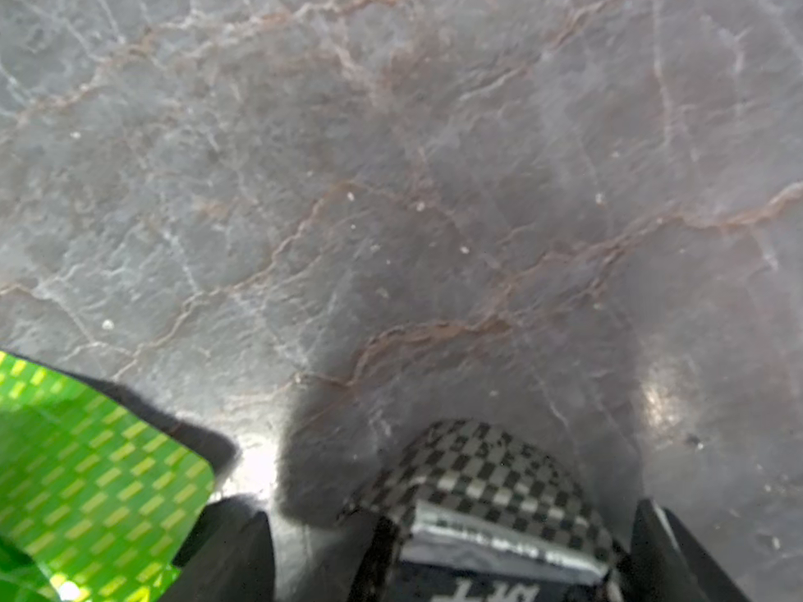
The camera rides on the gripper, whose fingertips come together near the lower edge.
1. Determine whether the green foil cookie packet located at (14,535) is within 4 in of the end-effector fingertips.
Yep
